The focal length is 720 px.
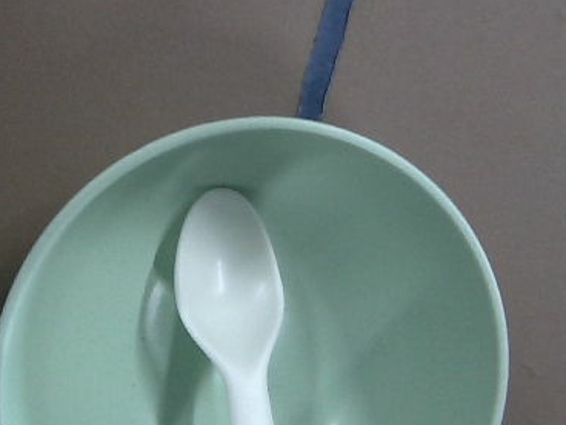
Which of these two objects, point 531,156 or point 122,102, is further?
point 531,156

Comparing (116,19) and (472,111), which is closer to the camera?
(116,19)

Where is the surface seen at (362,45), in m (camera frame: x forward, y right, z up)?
(0.238, 0.026, 0.055)

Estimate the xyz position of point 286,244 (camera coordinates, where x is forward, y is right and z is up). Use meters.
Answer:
(0.226, 0.001, -0.010)

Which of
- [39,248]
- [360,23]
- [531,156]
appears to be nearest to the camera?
[39,248]

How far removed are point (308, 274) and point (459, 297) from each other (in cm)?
4.7

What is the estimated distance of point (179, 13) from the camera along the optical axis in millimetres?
221

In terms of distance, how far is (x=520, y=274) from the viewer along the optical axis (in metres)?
0.26

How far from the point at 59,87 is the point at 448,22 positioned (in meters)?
0.13

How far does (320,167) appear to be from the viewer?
0.647ft

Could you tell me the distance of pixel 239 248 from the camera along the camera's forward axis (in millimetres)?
210

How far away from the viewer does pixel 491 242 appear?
260mm

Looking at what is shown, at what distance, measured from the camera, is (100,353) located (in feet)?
0.69

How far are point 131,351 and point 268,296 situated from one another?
0.05 m

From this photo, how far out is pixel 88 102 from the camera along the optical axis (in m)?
0.22

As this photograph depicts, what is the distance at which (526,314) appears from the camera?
26.7 cm

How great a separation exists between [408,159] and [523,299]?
67 mm

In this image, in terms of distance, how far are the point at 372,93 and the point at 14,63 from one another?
116mm

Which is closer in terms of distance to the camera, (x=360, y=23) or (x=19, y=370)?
(x=19, y=370)

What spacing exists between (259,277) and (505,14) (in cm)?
12.7

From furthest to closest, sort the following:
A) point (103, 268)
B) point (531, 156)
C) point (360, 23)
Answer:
point (531, 156) > point (360, 23) > point (103, 268)

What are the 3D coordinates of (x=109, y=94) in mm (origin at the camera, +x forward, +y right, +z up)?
(218, -54, 37)

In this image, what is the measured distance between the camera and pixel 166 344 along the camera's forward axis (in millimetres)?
223
